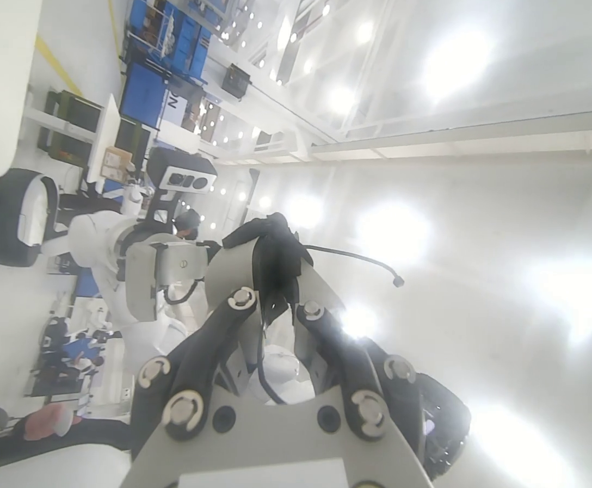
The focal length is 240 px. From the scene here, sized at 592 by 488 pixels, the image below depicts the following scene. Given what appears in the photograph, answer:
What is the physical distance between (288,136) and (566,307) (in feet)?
19.896

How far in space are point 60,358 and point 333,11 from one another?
923.0 centimetres

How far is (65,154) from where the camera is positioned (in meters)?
2.249

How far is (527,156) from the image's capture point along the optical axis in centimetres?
387.7

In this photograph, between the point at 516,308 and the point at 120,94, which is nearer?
the point at 516,308

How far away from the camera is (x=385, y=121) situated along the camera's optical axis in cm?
499.7

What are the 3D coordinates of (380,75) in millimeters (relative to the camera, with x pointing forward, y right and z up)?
(5100, 1689, 3430)

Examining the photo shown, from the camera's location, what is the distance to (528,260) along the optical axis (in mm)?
3712

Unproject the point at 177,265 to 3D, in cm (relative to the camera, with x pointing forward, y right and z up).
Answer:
(23.2, -11.8, -2.1)

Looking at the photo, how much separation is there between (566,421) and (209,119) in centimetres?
845.0

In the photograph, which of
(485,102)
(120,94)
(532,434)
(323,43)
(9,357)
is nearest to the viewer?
(9,357)

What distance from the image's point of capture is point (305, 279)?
0.374 ft

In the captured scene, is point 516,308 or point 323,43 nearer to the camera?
point 516,308

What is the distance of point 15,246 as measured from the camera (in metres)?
1.588

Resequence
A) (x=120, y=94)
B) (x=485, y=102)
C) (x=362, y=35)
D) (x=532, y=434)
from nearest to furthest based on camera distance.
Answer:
(x=532, y=434), (x=485, y=102), (x=120, y=94), (x=362, y=35)

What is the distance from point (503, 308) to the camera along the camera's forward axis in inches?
148.94

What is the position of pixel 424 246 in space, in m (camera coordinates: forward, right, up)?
(4.615, 2.345, -0.043)

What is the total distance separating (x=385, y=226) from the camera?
16.735 feet

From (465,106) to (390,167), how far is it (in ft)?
4.768

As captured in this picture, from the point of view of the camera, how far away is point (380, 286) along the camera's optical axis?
4830 millimetres

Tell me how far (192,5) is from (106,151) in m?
4.031

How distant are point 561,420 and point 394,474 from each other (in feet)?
17.518
